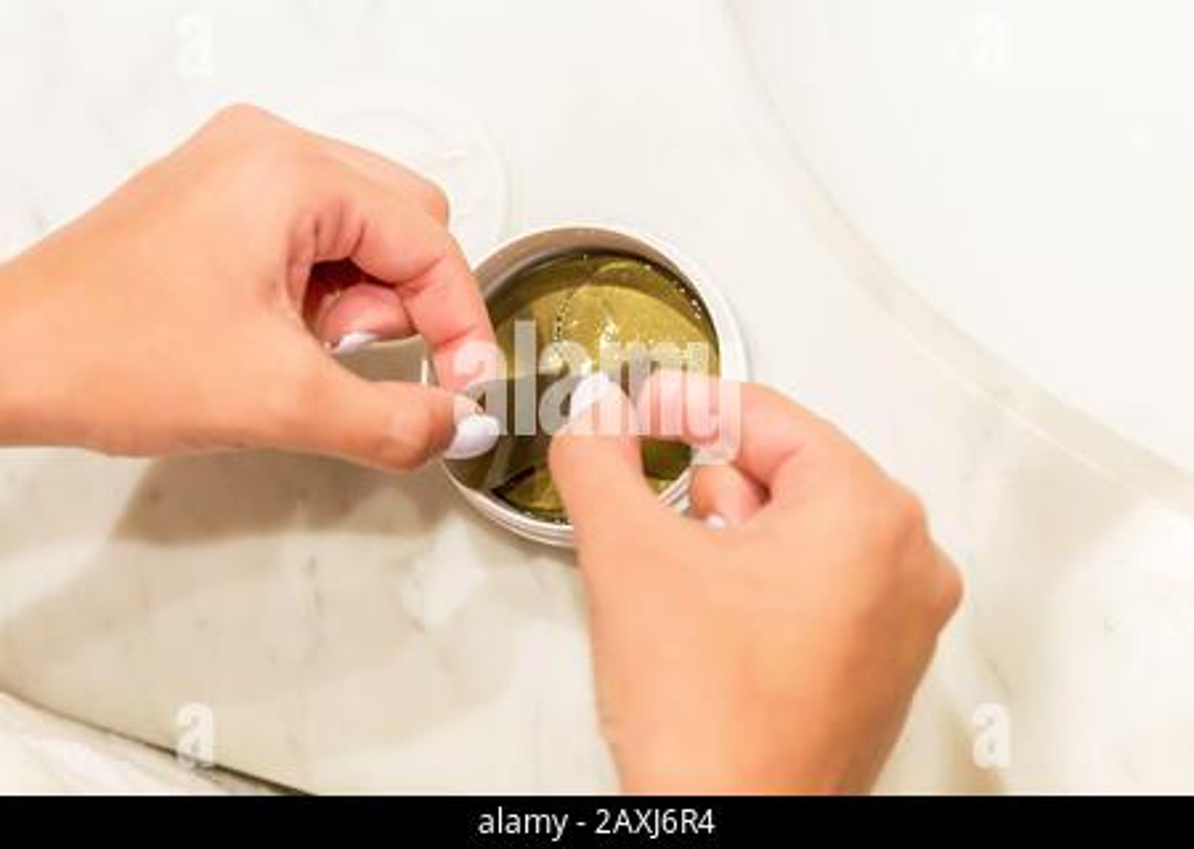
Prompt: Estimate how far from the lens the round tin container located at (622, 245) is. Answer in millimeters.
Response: around 477 millimeters

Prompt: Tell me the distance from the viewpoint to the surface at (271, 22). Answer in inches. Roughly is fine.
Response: around 21 inches

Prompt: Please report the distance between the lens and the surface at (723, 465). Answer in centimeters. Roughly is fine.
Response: around 42 centimeters

